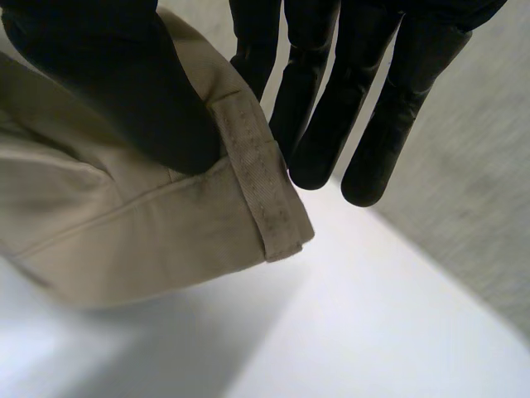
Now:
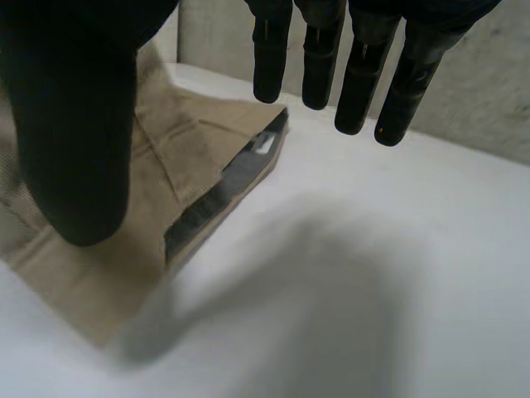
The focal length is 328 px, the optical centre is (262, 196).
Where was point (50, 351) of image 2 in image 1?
out of view
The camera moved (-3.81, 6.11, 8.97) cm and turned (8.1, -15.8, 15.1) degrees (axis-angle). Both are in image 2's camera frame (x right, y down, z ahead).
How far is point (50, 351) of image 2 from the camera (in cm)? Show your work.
In image 1: out of view, so can't triangulate
Estimated depth ≈ 19.1 cm
